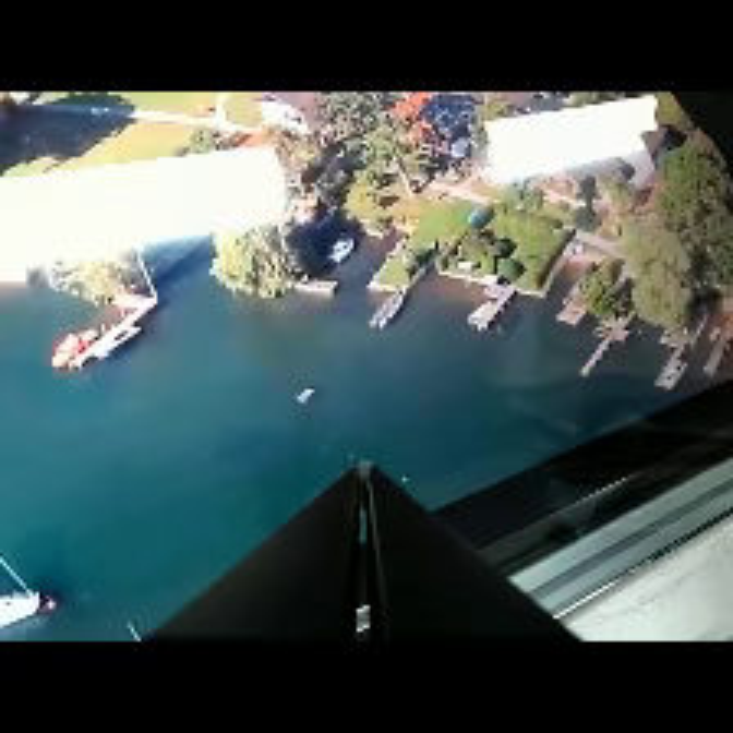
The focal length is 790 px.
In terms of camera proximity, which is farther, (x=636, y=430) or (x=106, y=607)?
(x=636, y=430)

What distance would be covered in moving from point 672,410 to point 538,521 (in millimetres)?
155

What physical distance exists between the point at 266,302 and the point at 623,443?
28.7 cm

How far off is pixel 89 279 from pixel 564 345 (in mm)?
325

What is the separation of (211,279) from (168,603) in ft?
0.582

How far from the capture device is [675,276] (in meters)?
0.617

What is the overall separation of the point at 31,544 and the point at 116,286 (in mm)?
139

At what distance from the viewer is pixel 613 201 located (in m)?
0.599

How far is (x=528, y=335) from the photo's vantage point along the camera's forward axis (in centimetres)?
54.3

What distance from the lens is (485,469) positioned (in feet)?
1.676

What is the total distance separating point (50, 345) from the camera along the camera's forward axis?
401 mm

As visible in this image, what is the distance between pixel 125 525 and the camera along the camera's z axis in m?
0.403

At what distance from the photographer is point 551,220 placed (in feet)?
1.864

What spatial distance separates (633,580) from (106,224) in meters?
0.427

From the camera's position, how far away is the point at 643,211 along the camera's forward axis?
0.611 m

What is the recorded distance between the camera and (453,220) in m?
0.528

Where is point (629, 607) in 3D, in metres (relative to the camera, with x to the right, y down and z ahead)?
(0.203, 0.161, 0.554)

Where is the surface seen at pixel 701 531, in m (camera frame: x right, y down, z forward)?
(0.272, 0.116, 0.595)

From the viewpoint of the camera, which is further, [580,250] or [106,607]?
[580,250]

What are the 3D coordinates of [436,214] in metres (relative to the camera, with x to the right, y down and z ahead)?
(0.063, -0.110, 0.523)
